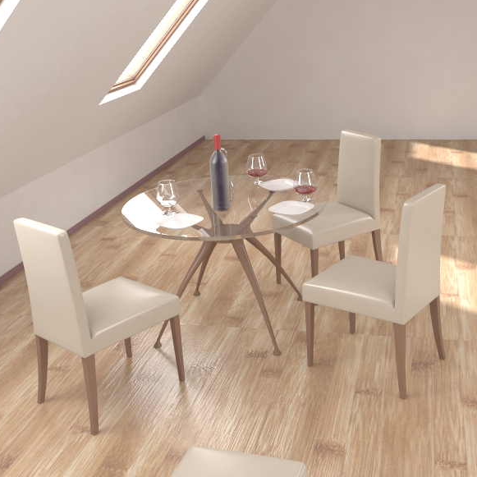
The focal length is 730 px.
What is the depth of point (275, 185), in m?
4.51
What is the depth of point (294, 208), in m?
4.04
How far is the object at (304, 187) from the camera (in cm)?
420.2
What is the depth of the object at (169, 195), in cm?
411.2
